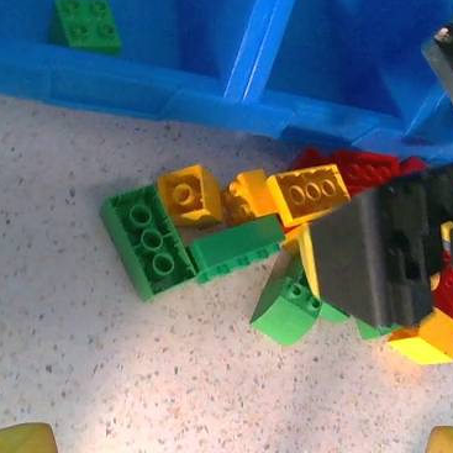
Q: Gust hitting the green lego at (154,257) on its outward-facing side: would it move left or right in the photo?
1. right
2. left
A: 1
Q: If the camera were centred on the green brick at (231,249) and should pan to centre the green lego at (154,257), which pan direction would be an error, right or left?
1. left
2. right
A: 2
